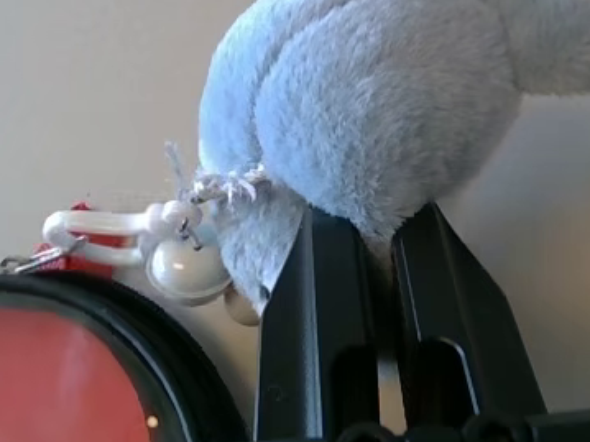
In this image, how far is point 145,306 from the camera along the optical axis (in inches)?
7.51

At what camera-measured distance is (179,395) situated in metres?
0.17

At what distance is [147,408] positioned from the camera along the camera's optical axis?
0.555 ft

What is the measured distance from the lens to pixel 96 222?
0.21 meters

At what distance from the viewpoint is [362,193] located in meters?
0.11

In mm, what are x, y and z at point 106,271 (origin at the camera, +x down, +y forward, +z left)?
(15, 209, 58)

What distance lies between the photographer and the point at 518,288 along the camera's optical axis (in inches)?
6.74

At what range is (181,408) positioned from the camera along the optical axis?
0.538ft

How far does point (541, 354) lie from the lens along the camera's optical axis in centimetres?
16.2
